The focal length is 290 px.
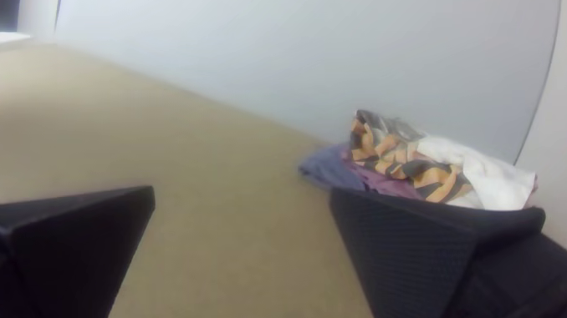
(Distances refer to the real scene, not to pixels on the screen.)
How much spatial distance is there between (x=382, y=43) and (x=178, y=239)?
0.629 metres

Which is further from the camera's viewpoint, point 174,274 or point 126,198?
point 174,274

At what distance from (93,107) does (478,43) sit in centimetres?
86.5

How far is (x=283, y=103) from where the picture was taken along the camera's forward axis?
0.756 meters

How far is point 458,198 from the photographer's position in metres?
0.255

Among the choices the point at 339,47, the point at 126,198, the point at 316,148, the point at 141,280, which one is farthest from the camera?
the point at 339,47

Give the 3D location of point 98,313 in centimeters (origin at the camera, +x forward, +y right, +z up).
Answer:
(6.2, -5.1, -4.8)

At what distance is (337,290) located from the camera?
246mm

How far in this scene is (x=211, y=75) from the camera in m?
0.786

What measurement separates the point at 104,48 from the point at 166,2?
1.149ft

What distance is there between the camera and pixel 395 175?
12.59 inches

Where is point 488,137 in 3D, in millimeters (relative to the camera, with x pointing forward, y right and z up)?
(641, 568, 36)

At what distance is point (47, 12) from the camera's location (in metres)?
0.912

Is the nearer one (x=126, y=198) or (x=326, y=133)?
(x=126, y=198)

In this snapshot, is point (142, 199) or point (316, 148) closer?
point (142, 199)

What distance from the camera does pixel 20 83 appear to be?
1.216 feet

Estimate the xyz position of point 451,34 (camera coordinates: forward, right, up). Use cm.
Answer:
(57.9, 43.1, 28.8)

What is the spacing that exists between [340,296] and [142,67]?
908mm

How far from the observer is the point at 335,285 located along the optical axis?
0.822ft

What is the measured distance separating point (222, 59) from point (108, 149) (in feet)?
1.709

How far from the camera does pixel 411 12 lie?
0.588 meters

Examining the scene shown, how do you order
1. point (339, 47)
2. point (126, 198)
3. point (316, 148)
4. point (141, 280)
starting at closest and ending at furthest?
point (126, 198), point (141, 280), point (316, 148), point (339, 47)

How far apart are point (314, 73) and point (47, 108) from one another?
23.81 inches
